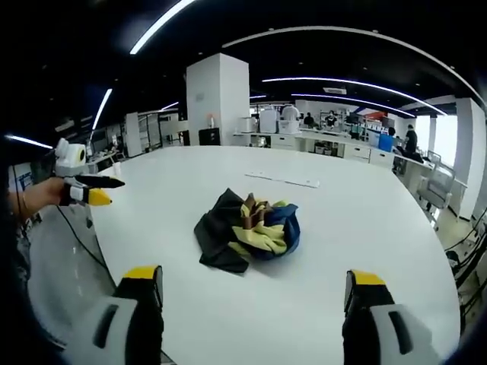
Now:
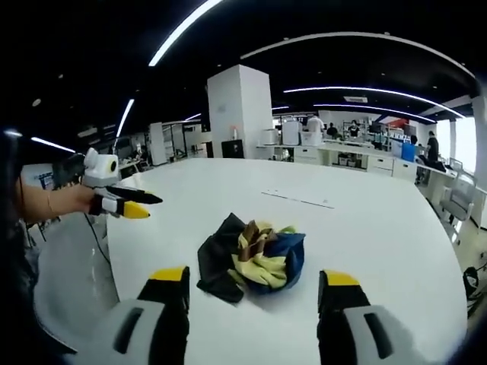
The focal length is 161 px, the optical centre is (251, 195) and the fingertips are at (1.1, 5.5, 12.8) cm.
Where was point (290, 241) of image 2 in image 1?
[284, 212]
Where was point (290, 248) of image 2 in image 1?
[286, 218]
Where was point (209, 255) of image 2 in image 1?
[208, 231]
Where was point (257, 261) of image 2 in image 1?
[259, 230]
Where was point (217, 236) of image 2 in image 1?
[215, 210]
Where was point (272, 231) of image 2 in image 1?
[268, 204]
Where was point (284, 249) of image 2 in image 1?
[281, 219]
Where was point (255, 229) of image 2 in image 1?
[253, 201]
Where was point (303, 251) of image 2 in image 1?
[297, 222]
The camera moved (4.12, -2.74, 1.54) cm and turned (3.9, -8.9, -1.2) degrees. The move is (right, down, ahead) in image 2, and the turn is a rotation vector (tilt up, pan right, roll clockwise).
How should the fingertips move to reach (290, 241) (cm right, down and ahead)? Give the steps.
Match in image 1: (284, 212)
Lens distortion: small
With the camera's turn undone = (284, 212) rotated by (-3.9, 8.9, 1.2) degrees = (311, 225)
Parallax in x = 311 - 290 = 21 px
Pixels from centre = 311 - 251 = 60 px
Depth = (focal length * move right - pixels from centre * move ahead) / parallax = (161 * 4.12 - 60 * 1.54) / 21 = (663.32 - 92.4) / 21 = 570.92 / 21 = 27.2 cm
Right of the camera ≈ 7.0 cm
Down from the camera ≈ 8.2 cm
From the fingertips = (right, down, depth) - fingertips = (7.0, 8.2, 27.2) - (1.1, 5.5, 12.8) = (5.9, 2.7, 14.4) cm
Between the fingers? no
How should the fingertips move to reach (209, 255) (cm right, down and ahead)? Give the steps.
Match in image 1: (208, 231)
Lens distortion: small
With the camera's turn undone = (208, 231) rotated by (-3.9, 8.9, 1.2) degrees = (233, 241)
Parallax in x = 233 - 209 = 24 px
Pixels from centre = 233 - 251 = -18 px
Depth = (focal length * move right - pixels from centre * move ahead) / parallax = (161 * 4.12 - (-18) * 1.54) / 24 = (663.32 - (-27.72)) / 24 = 691.04 / 24 = 28.8 cm
Right of the camera ≈ -8.0 cm
Down from the camera ≈ 11.5 cm
From the fingertips = (right, down, depth) - fingertips = (-8.0, 11.5, 28.8) - (1.1, 5.5, 12.8) = (-9.1, 6.0, 16.0) cm
Between the fingers? no
